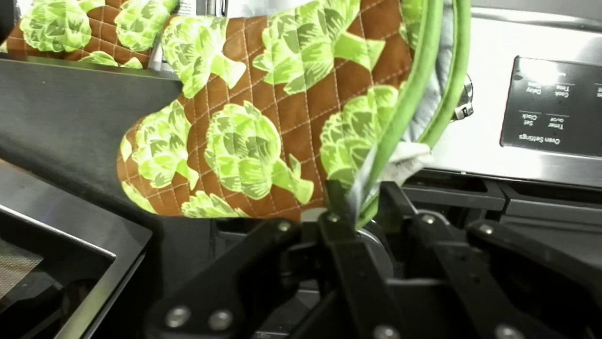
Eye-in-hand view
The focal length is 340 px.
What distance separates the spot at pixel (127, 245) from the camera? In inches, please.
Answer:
The z-distance from the camera to the spot at pixel (127, 245) is 14.5 in.
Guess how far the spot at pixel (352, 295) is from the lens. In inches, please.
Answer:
The distance from the camera to the spot at pixel (352, 295) is 3.2 in.
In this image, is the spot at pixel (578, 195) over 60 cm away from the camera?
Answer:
No
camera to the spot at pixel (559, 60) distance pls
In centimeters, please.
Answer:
The camera sees the spot at pixel (559, 60) at a depth of 31.1 cm.
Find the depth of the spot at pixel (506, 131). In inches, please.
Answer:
The distance from the camera to the spot at pixel (506, 131) is 12.5 in.
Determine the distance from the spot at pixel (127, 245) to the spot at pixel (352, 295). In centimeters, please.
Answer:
From the spot at pixel (127, 245) to the spot at pixel (352, 295) it is 35.2 cm.
